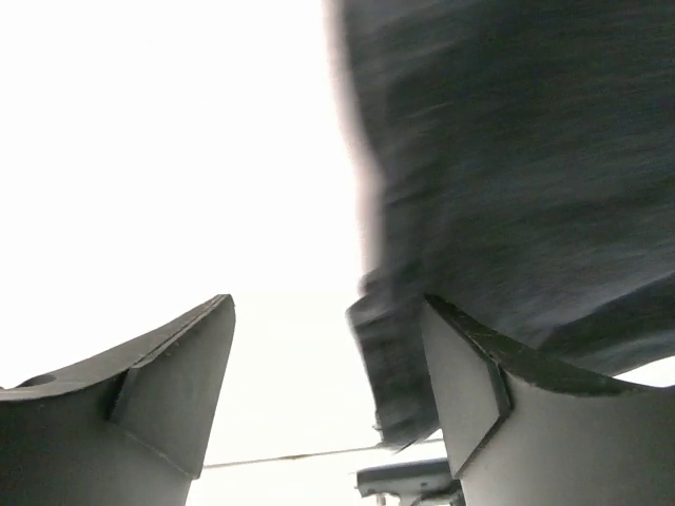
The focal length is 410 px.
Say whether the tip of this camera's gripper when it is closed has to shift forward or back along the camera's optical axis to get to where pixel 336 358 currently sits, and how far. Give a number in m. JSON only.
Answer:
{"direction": "forward", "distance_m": 0.060}

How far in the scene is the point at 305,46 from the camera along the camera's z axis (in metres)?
0.109

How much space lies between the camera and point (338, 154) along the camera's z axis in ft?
0.430

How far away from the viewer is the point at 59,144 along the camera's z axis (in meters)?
0.125

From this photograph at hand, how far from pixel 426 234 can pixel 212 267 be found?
83 millimetres

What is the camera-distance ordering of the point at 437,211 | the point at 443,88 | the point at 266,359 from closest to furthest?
the point at 443,88 → the point at 437,211 → the point at 266,359

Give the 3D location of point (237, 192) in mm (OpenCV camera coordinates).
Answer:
(-35, -23, 140)

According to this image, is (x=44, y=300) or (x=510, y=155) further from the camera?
(x=44, y=300)

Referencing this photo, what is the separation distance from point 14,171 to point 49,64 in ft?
0.134

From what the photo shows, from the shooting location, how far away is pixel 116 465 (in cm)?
7.5

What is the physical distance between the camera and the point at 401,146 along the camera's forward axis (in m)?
0.127

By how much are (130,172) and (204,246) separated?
3.6 cm

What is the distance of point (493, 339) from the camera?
0.098m

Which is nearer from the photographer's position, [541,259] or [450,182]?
[450,182]

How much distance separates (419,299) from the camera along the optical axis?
0.552 feet

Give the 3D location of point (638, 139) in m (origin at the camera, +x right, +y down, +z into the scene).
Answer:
(0.095, -0.038, 0.130)

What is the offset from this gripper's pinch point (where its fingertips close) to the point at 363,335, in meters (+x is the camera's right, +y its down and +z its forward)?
(0.016, 0.018, 0.036)

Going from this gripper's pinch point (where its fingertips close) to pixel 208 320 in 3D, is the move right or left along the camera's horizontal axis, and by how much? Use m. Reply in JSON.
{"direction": "left", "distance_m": 0.034}

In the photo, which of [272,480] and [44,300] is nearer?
[44,300]

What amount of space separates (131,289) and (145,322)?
21mm

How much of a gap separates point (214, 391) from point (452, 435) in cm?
7.4

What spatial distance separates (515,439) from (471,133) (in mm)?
88

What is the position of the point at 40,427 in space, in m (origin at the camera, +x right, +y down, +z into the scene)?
(-0.041, 0.023, 0.056)

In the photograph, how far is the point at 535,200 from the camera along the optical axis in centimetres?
14.3

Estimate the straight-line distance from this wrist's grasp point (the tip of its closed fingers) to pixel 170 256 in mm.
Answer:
63

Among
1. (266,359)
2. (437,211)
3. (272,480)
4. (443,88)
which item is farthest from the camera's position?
(272,480)

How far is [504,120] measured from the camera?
123mm
